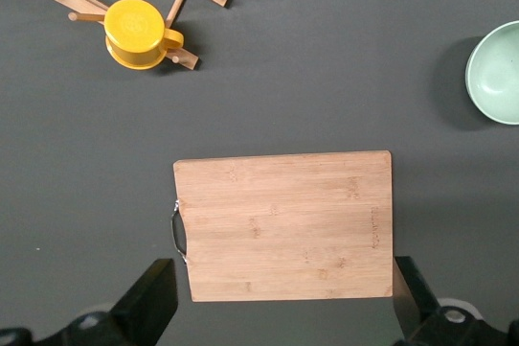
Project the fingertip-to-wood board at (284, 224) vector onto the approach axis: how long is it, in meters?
0.408 m
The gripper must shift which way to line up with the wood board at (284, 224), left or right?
left
